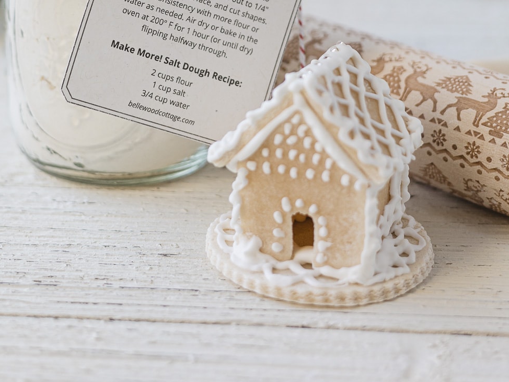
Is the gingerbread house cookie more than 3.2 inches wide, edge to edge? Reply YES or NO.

NO.

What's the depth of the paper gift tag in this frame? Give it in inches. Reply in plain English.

That's 16.5 inches.

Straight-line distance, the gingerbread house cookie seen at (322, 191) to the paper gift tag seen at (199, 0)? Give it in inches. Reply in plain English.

Just about 3.0 inches.

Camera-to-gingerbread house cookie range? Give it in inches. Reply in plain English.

The depth is 15.0 inches.

